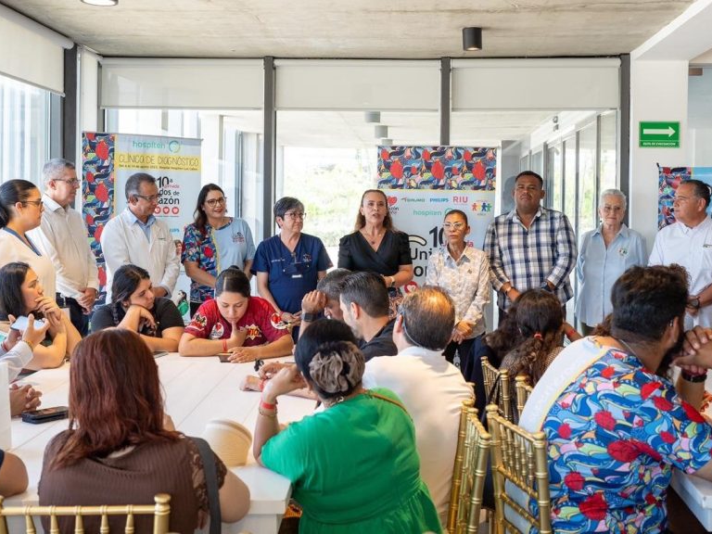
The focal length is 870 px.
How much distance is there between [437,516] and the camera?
244cm

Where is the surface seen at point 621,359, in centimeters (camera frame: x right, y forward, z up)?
(71, 231, -24)

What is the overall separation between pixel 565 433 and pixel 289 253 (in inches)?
153

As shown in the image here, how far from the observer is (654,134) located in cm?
745

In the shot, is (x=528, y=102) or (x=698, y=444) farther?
(x=528, y=102)

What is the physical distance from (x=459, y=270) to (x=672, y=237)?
170 centimetres

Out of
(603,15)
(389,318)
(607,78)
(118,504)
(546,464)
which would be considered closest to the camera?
(118,504)

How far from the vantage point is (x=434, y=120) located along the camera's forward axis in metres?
7.92

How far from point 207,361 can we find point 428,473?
1.75 m

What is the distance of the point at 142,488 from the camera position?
1888mm

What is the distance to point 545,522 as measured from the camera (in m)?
2.26

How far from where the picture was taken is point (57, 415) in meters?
2.94

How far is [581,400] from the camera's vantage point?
231 centimetres

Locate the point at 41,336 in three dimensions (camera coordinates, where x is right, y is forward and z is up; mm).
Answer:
(-1398, 3880, -311)

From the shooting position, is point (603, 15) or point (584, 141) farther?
point (584, 141)

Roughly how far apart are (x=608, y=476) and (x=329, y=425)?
0.75 m

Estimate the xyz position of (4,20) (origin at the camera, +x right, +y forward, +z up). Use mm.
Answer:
(-2530, 6285, 1770)

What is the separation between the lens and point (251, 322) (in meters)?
4.61

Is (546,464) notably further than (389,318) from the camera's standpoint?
No

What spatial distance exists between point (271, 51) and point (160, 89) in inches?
44.0

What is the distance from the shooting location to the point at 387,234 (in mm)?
6256

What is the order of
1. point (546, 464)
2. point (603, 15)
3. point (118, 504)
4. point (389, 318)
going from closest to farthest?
1. point (118, 504)
2. point (546, 464)
3. point (389, 318)
4. point (603, 15)

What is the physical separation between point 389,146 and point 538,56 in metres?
1.59
